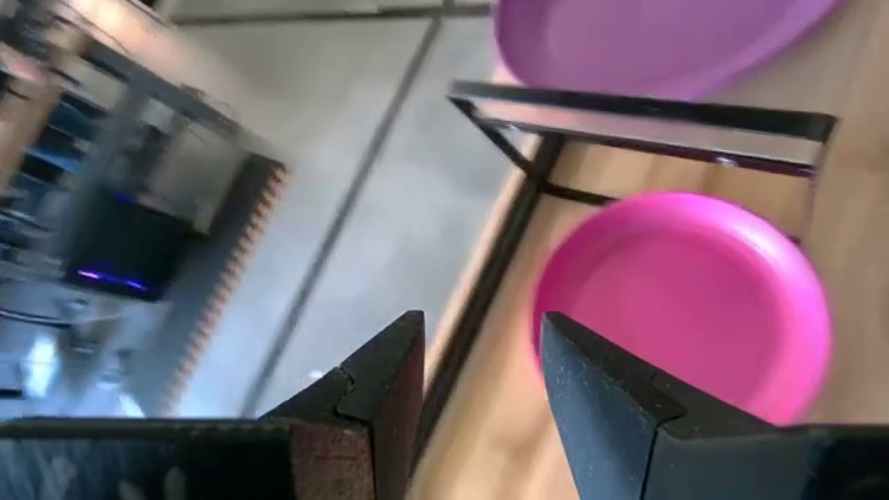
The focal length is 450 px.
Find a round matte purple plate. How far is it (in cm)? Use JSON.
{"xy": [664, 49], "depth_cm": 25.6}
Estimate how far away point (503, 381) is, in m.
0.40
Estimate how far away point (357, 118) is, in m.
2.14
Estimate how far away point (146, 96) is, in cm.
243.4
